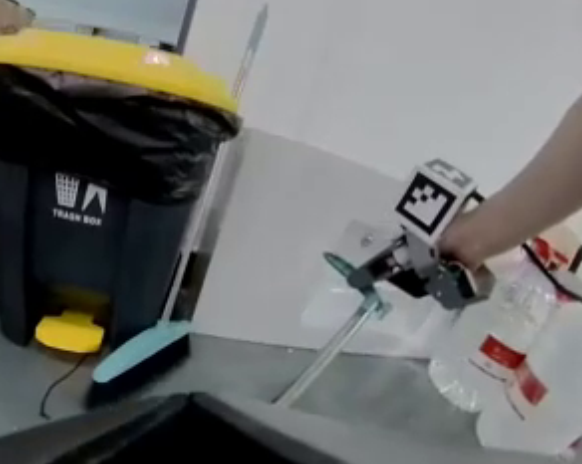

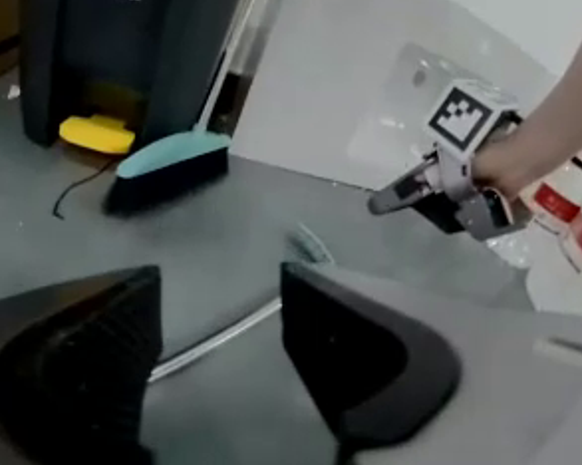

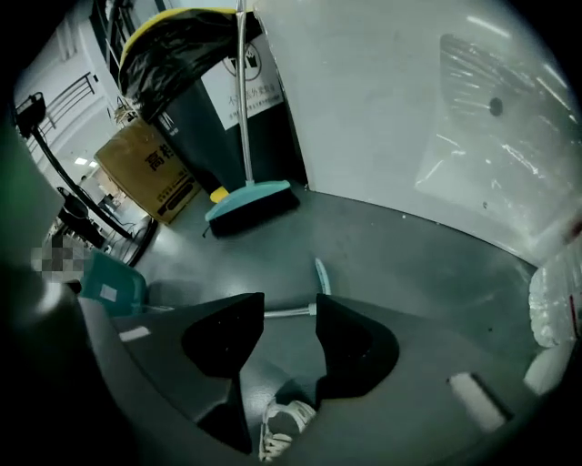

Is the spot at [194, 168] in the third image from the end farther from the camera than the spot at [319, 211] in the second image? No.
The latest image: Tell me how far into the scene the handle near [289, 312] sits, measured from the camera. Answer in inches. Approximately 9.2 inches.
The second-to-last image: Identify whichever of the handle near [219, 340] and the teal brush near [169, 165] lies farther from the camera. The teal brush.
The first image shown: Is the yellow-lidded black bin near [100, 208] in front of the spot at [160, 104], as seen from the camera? No.
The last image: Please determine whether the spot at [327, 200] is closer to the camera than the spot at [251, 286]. No.
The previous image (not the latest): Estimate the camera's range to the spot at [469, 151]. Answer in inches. Approximately 11.1 inches.
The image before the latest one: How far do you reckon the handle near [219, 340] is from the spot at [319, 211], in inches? Approximately 14.4 inches.
